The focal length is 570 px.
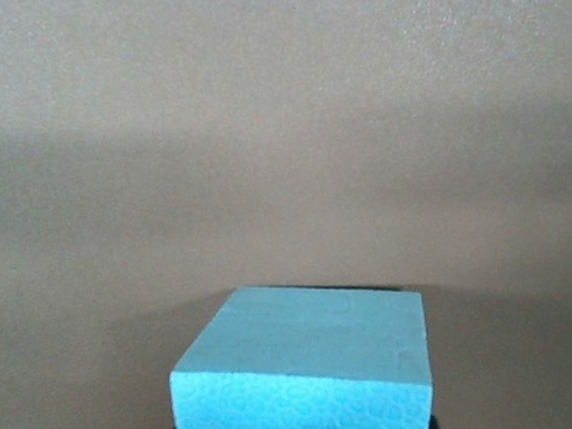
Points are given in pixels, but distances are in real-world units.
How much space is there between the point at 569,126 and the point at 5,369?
7.80 inches

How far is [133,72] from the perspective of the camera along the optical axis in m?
0.169

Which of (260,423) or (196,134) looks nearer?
(260,423)

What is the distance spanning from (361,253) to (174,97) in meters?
0.075

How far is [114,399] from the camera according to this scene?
0.628 ft

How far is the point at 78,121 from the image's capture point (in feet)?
0.564

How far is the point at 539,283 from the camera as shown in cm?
18.7

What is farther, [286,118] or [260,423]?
[286,118]

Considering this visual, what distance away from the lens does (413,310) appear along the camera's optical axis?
0.542 feet

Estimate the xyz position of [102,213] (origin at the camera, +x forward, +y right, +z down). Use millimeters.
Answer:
(178, -55, 0)

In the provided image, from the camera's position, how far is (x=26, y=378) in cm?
18.9

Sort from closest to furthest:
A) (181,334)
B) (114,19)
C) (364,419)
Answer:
(364,419) < (114,19) < (181,334)

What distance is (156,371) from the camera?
0.190 metres

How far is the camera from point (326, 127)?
17.4 cm

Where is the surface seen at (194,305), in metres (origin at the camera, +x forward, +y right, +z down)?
(0.185, -0.029, 0.030)

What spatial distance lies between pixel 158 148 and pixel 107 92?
0.021 metres

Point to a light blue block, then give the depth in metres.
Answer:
(304,393), 0.126 metres
